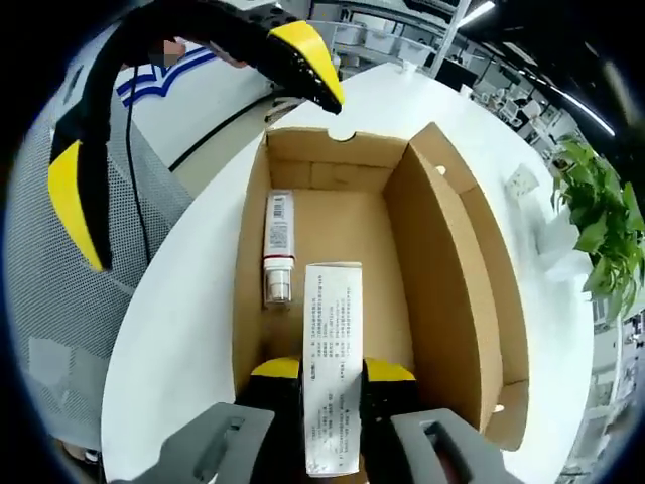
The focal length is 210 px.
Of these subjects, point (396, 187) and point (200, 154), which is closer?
point (396, 187)

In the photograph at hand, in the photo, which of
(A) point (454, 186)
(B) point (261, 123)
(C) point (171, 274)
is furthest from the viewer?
(B) point (261, 123)

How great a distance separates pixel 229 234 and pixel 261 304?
9.3 centimetres

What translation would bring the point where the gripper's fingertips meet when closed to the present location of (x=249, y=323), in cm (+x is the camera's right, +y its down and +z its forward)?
(-6.8, -1.2, 0.5)

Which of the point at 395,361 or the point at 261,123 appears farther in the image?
the point at 261,123

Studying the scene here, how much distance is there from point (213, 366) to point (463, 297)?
8.73 inches

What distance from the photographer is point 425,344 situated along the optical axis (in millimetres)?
176

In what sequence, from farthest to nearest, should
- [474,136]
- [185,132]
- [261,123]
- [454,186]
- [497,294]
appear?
1. [261,123]
2. [185,132]
3. [474,136]
4. [454,186]
5. [497,294]

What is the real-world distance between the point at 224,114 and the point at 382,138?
1923mm

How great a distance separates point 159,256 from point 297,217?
0.176 metres

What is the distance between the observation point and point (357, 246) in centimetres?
23.1

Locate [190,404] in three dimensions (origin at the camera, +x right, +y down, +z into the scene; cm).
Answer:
(-13.7, 14.0, 13.5)

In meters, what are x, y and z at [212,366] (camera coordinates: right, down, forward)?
(-0.113, 0.100, 0.158)

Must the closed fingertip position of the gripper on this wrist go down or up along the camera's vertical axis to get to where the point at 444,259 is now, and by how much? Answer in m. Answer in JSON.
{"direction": "up", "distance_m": 0.055}

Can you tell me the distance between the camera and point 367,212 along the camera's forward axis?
25.3 centimetres

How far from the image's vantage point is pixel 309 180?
0.786ft

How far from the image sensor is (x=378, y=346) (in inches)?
7.47

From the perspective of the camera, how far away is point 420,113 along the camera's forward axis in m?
0.448

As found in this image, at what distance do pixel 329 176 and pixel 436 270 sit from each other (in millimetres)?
157

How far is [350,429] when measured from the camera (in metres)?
0.076

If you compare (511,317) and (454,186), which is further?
(454,186)

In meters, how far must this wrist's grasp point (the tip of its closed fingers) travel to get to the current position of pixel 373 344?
0.072

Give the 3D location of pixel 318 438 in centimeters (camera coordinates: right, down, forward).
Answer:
(-0.7, 8.3, 7.4)

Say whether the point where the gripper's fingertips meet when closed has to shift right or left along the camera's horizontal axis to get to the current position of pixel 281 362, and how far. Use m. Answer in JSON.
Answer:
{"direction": "left", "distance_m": 0.036}

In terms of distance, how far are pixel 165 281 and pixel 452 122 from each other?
766 mm

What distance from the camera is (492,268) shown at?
233 millimetres

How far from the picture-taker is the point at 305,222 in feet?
0.762
